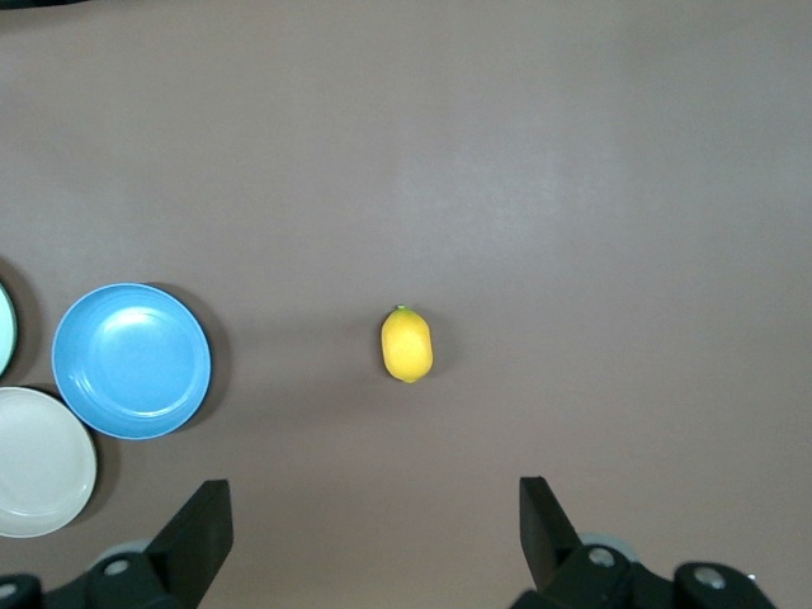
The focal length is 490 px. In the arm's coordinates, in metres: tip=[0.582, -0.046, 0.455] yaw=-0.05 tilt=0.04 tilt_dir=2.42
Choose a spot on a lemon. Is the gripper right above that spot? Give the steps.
Lemon: pixel (404, 333)
Where the gripper would land: (408, 326)
Gap right in the image ≈ -0.006 m
Gap up in the image ≈ -0.006 m
Image right, in the arm's axes = (cos(yaw), sin(yaw)) = (cos(-0.05), sin(-0.05)) = (0.999, -0.050)
Image up, in the arm's axes = (-sin(yaw), cos(yaw)) = (0.050, 0.999)
Move = gap right × image right + gap up × image up = -0.006 × (0.999, -0.050) + (-0.006) × (0.050, 0.999) = (-0.006, -0.006) m
New position = tip + move = (0.582, -0.046) + (-0.006, -0.006) = (0.576, -0.052) m
Distance to move = √((-0.006)² + (-0.006)²) = 0.008 m
Lined up (within 0.02 m)? 0.008 < 0.02, so yes
